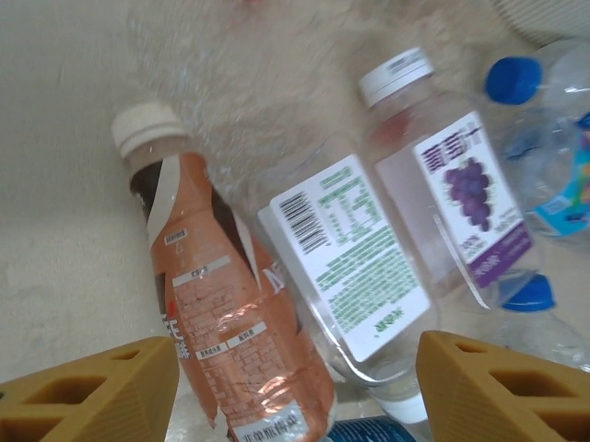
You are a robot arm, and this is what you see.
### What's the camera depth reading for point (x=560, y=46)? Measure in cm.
25.8 centimetres

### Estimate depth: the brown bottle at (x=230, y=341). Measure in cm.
14.4 centimetres

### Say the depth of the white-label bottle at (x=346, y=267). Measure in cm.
17.9 centimetres

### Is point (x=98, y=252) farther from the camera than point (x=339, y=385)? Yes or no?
No

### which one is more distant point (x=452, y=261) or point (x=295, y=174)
Point (x=452, y=261)

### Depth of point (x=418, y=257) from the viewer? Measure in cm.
22.9 centimetres

